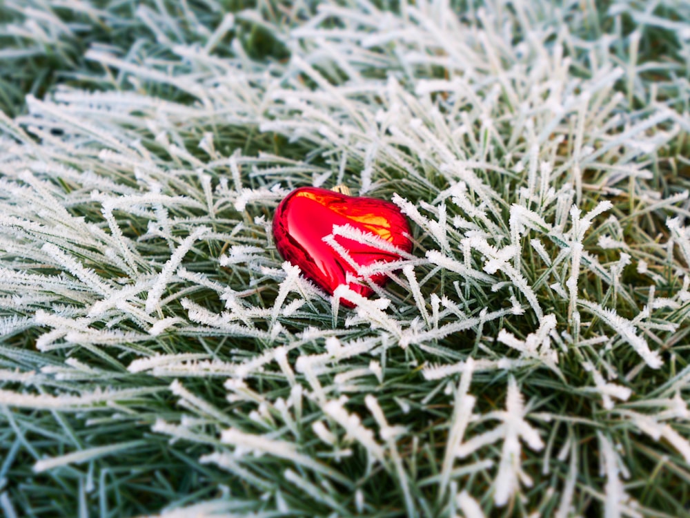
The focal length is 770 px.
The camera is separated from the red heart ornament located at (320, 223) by 10.1 inches.
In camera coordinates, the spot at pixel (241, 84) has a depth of 13.5 inches.
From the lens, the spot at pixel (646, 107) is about 13.2 inches away.
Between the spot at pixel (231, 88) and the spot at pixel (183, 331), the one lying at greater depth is the spot at pixel (231, 88).
